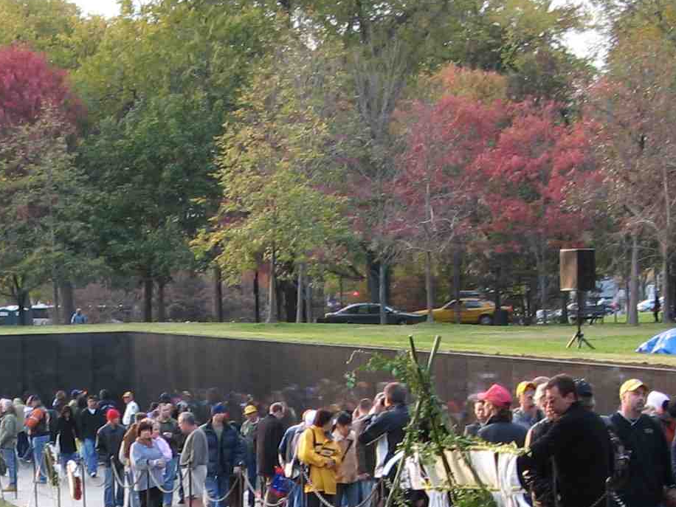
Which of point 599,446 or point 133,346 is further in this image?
point 133,346

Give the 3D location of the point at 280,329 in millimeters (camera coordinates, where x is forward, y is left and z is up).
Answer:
(41138, 1438, -1902)

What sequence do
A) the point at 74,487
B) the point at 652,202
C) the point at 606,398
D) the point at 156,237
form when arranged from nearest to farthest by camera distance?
the point at 606,398 < the point at 74,487 < the point at 652,202 < the point at 156,237

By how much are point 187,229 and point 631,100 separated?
53.2 ft

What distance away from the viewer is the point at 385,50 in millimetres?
52701

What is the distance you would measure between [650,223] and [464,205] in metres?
6.60

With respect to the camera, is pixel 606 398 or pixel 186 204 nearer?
pixel 606 398

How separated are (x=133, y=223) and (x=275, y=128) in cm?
910

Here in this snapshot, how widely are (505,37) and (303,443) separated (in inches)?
1715

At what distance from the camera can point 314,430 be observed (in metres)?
16.2

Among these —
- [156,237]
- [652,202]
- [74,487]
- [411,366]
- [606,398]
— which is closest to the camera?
[411,366]

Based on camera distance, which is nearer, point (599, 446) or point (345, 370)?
point (599, 446)

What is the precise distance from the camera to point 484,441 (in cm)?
1169

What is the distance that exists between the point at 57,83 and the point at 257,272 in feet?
30.2

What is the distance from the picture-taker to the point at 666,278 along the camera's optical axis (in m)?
43.2

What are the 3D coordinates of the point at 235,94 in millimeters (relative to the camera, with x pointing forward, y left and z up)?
(52493, 3297, 5060)

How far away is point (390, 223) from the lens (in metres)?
45.6

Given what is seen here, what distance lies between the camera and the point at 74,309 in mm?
60480

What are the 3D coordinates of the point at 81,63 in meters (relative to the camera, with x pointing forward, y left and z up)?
(59.97, 9.42, 6.99)

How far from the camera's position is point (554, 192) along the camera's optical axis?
152 feet

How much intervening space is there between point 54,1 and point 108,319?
45.5ft

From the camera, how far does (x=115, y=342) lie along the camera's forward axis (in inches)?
1736

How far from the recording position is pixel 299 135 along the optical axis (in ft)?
148
